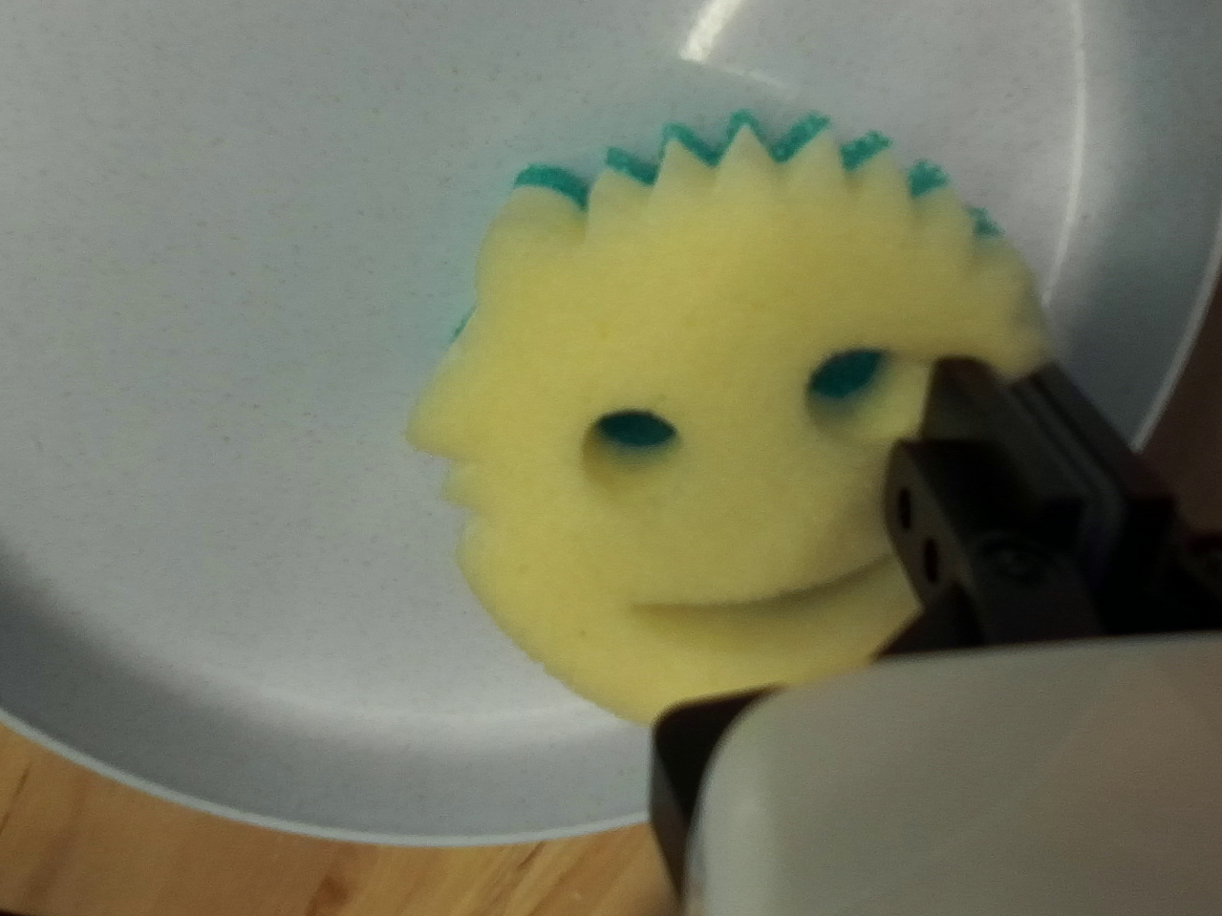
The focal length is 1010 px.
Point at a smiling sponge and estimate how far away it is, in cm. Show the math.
Position in the image: (708, 399)
Endpoints: (569, 687), (840, 143)
Apparent size = sqrt((840 - 569)^2 + (687 - 143)^2) = 608 px
True size: about 9.9 cm
Depth = focal length * true size / apparent size = 1010 * 9.9 / 608 = 16.4 cm
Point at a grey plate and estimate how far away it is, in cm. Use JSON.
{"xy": [154, 286], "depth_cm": 17.6}
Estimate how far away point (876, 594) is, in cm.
17.1
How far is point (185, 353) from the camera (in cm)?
18.2
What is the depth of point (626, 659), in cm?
17.3
